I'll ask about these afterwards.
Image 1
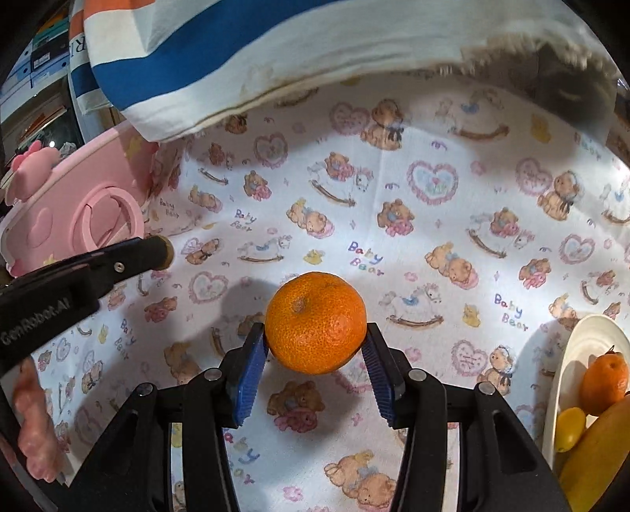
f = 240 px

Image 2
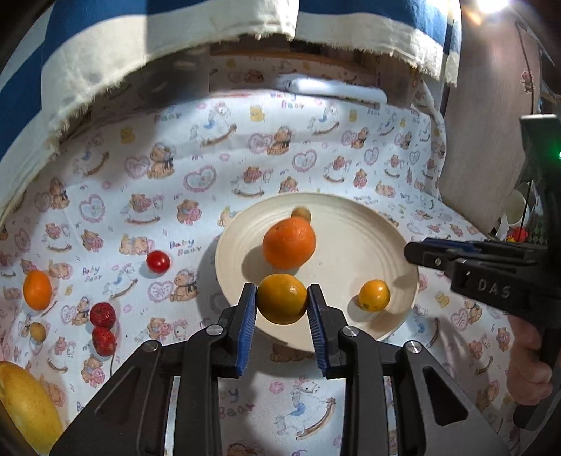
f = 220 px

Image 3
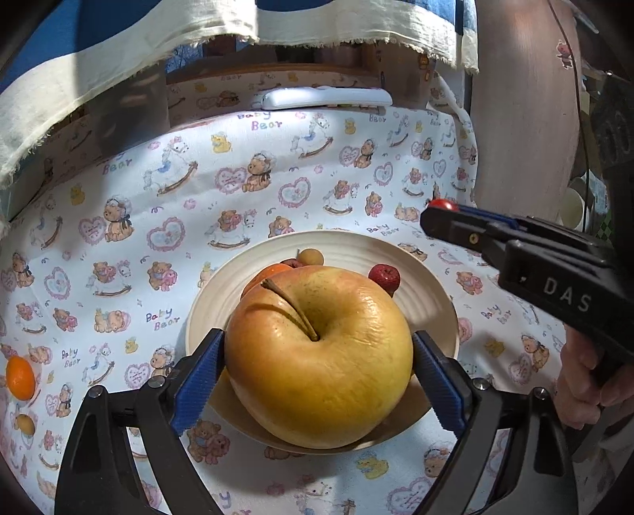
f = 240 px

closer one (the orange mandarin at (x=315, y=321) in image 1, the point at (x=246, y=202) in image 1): The orange mandarin at (x=315, y=321) in image 1.
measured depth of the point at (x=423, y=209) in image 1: 16.0 cm.
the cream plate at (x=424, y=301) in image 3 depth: 18.4 cm.
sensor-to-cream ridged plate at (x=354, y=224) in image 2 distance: 25.2 cm.
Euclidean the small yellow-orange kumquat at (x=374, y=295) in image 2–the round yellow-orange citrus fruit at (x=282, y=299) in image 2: 9.4 cm.
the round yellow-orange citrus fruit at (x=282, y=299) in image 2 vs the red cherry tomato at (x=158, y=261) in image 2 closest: The round yellow-orange citrus fruit.
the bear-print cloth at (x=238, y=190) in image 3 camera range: 20.1 cm.
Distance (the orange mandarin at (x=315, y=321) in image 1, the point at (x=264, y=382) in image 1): 6.2 cm.
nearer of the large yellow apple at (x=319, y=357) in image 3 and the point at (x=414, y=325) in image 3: The large yellow apple at (x=319, y=357) in image 3.
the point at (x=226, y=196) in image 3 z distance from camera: 19.7 cm.
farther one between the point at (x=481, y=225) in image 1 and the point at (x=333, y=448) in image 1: The point at (x=481, y=225) in image 1.
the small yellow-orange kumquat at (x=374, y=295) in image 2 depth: 15.7 cm.
